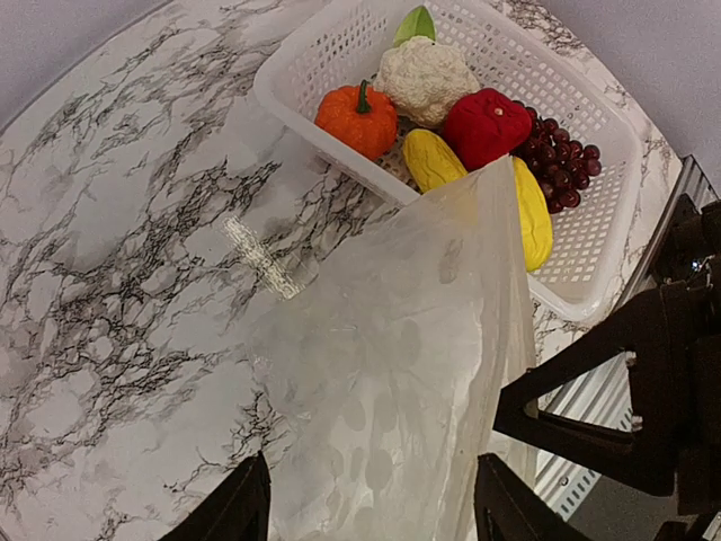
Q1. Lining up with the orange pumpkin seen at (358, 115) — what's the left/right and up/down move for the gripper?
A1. Left 1.0cm, up 8.6cm

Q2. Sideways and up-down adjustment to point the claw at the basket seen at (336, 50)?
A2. Left 3.3cm, up 15.4cm

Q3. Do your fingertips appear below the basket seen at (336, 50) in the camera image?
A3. Yes

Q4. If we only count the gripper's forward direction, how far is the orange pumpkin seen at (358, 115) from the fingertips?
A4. 29.3cm

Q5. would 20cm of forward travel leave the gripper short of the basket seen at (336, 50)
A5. Yes

